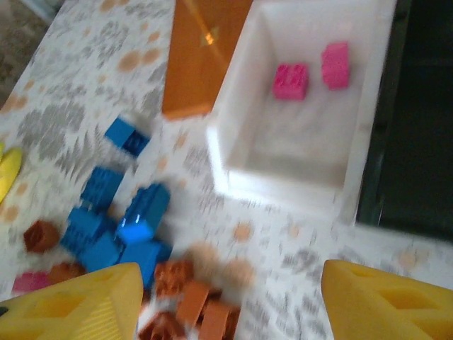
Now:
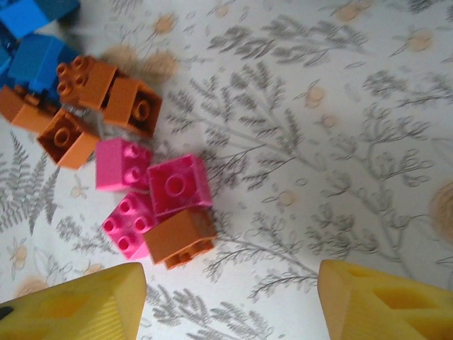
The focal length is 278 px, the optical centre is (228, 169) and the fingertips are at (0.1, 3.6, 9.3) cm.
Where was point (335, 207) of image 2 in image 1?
out of view
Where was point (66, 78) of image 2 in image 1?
[162, 282]
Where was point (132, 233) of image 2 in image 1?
out of view
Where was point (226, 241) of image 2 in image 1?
out of view
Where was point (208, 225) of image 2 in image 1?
out of view
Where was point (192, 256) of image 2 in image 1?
out of view
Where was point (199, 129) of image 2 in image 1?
out of view
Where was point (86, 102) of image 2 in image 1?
[183, 315]
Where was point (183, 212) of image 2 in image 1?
out of view
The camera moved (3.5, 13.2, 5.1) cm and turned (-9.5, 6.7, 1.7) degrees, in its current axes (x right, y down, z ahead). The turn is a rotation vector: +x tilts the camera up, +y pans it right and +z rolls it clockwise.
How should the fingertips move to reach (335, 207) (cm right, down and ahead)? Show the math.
Same point in image 1: out of view, so can't triangulate
Estimated depth ≈ 16.2 cm
Right of the camera = (x - centre x) × depth / focal length = (335 - 228) × 16.2 / 278 = 6.2 cm
Down from the camera = (y - centre y) × depth / focal length = (207 - 169) × 16.2 / 278 = 2.2 cm
From the fingertips = (right, down, depth) - fingertips = (6.2, 2.2, 16.2) - (0.1, 3.6, 9.3) = (6.1, -1.4, 6.9) cm
If I closed now, would that point be between the fingertips? no
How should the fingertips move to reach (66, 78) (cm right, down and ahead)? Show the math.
Same point in image 1: (162, 282)
Lens distortion: small
Corrected for the turn = (162, 282) rotated by (9.5, -6.7, -1.7) degrees = (134, 236)
Parallax in y = 236 - 78 = 158 px
Pixels from centre = 236 - 169 = 67 px
Depth = (focal length × move down - pixels from centre × move ahead) / parallax = (278 × 13.2 - 67 × 5.1) / 158 = (3669.6 - 341.7) / 158 = 3327.9 / 158 = 21.1 cm
Right of the camera ≈ -12.5 cm
Down from the camera ≈ -7.0 cm
From the fingertips = (right, down, depth) - fingertips = (-12.5, -7.0, 21.1) - (0.1, 3.6, 9.3) = (-12.6, -10.6, 11.8) cm
If I closed now, would that point be between the fingertips? no
